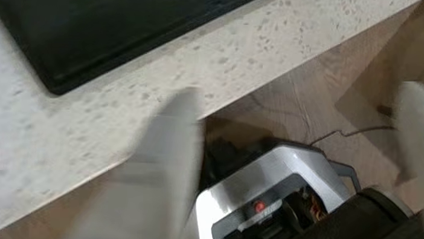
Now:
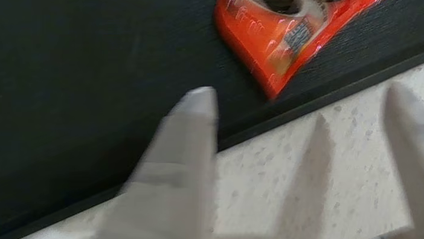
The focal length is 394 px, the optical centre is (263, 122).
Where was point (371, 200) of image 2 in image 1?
out of view
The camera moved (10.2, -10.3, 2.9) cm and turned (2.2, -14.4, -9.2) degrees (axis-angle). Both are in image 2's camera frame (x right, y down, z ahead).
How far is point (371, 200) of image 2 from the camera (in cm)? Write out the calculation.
In image 1: out of view, so can't triangulate
Estimated depth: about 19.3 cm
